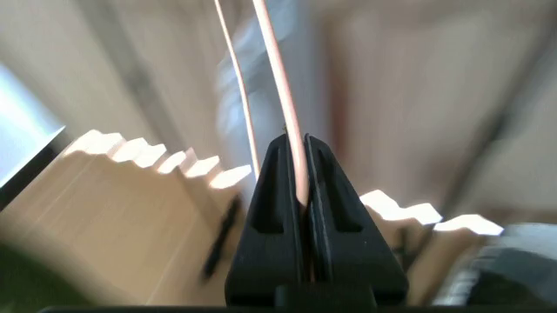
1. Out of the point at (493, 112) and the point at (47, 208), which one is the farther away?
point at (47, 208)
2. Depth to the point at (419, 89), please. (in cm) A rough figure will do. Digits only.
70
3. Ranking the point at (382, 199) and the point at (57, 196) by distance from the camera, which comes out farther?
point at (57, 196)
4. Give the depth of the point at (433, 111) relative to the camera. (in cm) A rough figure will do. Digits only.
74
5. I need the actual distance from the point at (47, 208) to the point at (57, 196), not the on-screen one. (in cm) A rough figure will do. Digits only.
7
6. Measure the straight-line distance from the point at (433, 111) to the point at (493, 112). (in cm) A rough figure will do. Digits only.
13
